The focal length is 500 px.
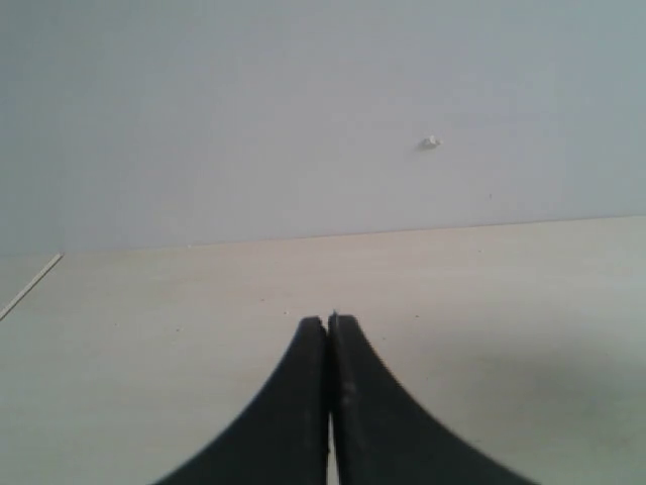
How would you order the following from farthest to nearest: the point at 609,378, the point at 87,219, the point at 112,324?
1. the point at 87,219
2. the point at 112,324
3. the point at 609,378

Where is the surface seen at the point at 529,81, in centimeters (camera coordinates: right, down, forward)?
(25.1, -16.7, 60.3)

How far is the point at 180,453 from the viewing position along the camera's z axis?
1.238 ft

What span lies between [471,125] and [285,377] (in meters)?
0.595

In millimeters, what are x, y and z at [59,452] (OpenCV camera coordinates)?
(-202, 179, 387)

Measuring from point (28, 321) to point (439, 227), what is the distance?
526 millimetres

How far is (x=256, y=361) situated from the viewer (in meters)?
0.469

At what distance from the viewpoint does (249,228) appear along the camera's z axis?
0.705 meters

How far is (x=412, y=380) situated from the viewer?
0.428 m

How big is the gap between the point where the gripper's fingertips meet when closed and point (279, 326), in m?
0.407

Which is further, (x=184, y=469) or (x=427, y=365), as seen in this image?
(x=427, y=365)

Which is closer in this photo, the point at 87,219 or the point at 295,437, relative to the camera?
the point at 295,437

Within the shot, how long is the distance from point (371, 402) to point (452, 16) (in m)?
0.574

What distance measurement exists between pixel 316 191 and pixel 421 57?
0.708 feet

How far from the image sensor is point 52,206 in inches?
27.32

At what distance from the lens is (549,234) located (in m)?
0.663

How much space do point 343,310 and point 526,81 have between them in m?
0.353

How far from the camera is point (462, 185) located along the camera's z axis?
66.8 centimetres

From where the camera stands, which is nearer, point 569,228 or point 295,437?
point 295,437

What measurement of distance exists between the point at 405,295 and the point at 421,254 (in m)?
0.102

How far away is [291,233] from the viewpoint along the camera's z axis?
0.709 m

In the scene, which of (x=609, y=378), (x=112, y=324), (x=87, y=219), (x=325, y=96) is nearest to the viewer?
(x=609, y=378)

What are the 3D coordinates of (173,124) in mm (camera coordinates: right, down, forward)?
(-189, -122, 636)

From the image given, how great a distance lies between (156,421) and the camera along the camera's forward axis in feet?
1.341

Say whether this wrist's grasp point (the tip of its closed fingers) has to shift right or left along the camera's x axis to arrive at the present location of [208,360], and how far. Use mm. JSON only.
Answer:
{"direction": "left", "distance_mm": 110}

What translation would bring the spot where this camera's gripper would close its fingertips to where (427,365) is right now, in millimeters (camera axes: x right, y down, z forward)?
(93, 97, 325)

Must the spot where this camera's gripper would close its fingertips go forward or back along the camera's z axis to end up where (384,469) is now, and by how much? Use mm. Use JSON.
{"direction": "back", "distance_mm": 60}
